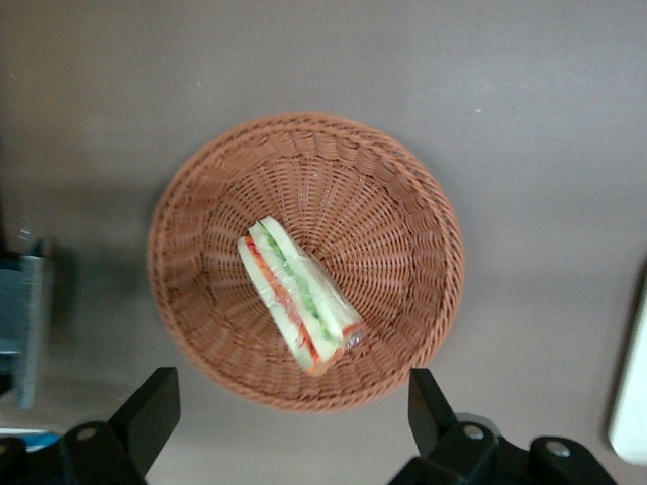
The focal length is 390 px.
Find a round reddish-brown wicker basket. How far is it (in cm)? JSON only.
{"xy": [203, 202], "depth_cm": 37.7}
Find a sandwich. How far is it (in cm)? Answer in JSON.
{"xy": [298, 293], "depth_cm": 32.8}
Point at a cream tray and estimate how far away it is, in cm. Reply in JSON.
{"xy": [632, 405], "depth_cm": 44.0}
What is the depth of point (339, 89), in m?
0.367
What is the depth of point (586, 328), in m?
0.423
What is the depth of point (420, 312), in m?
0.387
